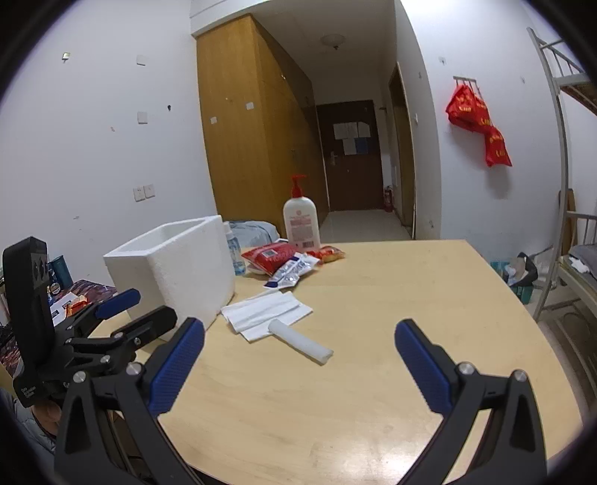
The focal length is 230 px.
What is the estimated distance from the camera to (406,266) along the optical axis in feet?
1.481

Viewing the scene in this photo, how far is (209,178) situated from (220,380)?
6.392 feet

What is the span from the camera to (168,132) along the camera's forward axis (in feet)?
4.341

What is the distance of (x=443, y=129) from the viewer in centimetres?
115.9

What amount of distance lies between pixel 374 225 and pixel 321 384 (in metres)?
3.215

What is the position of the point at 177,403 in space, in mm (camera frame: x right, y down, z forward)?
(-152, 186, 209)

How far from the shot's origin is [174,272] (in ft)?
0.946

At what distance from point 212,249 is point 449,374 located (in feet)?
1.233

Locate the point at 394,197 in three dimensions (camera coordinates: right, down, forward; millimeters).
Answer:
(1604, -955, 3542)

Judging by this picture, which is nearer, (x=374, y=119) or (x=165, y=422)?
(x=165, y=422)

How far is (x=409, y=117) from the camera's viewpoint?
180.4 cm

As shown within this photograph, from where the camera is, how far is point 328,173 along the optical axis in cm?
404.0

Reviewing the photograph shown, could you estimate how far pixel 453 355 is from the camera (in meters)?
0.218

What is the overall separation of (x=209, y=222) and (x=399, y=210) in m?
3.406

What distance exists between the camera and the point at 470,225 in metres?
1.352

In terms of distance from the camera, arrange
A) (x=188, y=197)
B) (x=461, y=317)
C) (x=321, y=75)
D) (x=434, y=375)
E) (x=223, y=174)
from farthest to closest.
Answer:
(x=321, y=75) > (x=223, y=174) > (x=188, y=197) > (x=461, y=317) > (x=434, y=375)

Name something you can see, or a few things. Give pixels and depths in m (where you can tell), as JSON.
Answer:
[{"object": "small clear bottle", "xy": [233, 247]}, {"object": "white foam cylinder", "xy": [300, 341], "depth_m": 0.288}]

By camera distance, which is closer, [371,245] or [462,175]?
[371,245]
